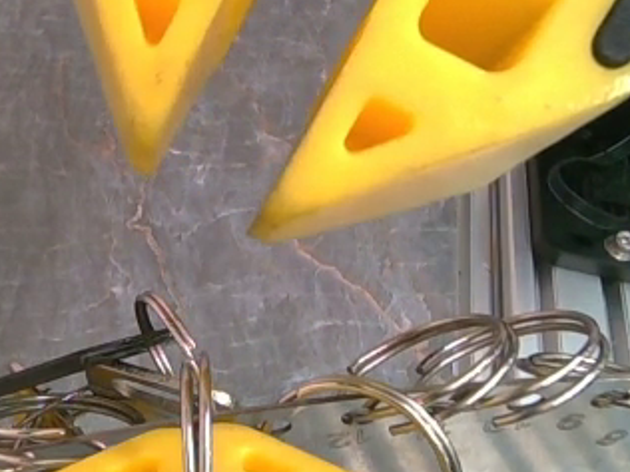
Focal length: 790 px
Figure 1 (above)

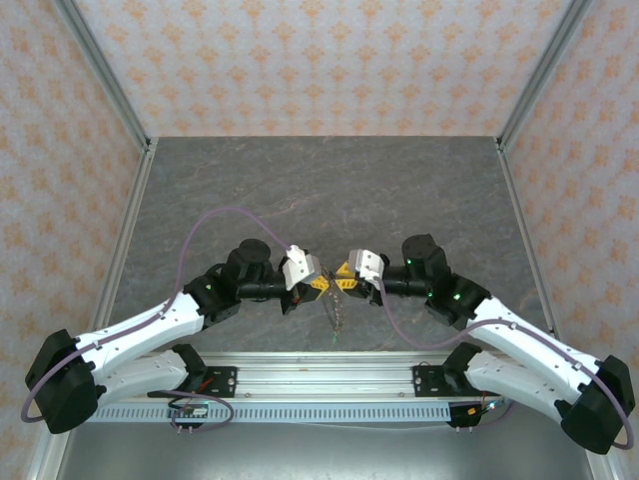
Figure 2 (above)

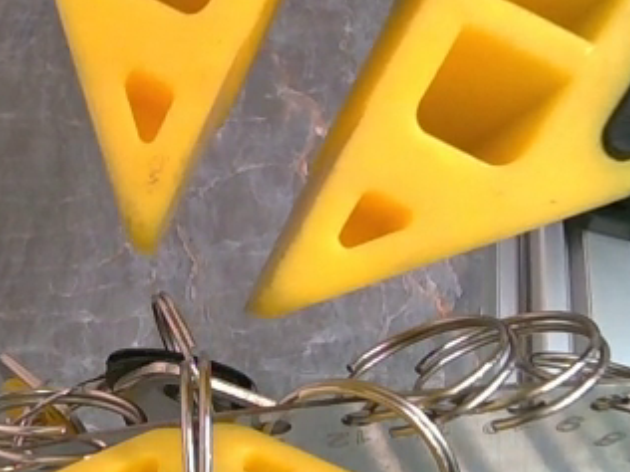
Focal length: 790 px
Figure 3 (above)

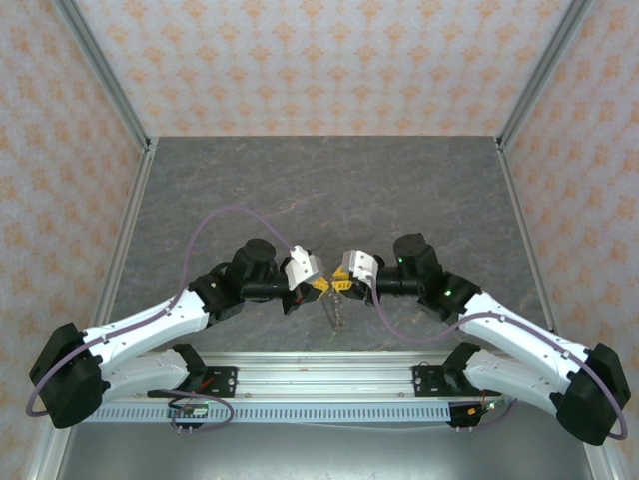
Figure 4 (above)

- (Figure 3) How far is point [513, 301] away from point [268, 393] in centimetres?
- 10.9 centimetres.
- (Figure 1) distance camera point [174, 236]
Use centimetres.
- 33.7 centimetres.
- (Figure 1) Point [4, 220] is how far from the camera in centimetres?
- 32.3 centimetres.
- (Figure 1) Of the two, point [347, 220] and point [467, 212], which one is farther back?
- Point [467, 212].
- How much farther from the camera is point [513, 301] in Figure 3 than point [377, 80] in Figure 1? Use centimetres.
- 25.2 centimetres.
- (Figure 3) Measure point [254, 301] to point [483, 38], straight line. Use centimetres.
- 3.3 centimetres.
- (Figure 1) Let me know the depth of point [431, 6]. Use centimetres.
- 8.4 centimetres.
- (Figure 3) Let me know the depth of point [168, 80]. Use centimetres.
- 7.1 centimetres.
